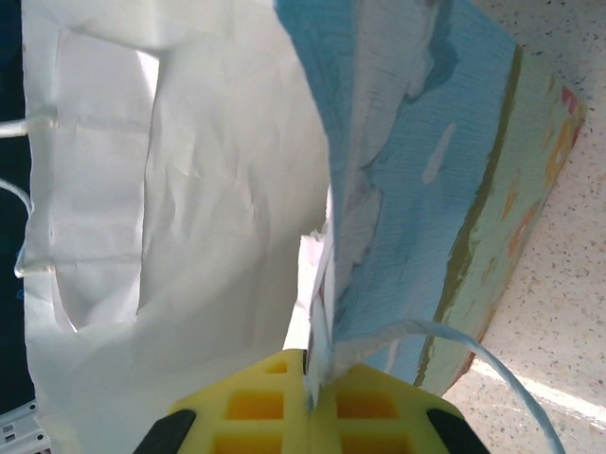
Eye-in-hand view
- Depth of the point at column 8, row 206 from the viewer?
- Around 62.3 centimetres.
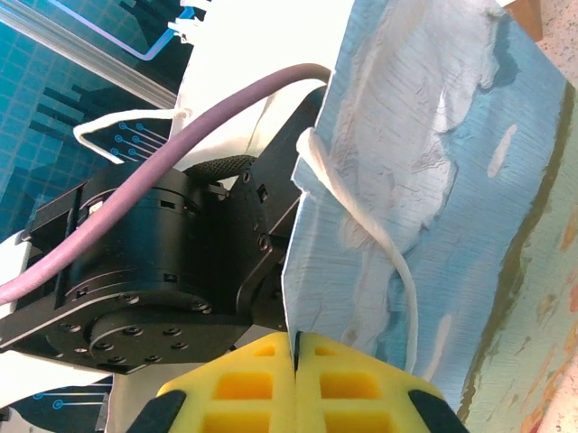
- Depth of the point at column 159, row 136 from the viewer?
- Around 94.0 centimetres.
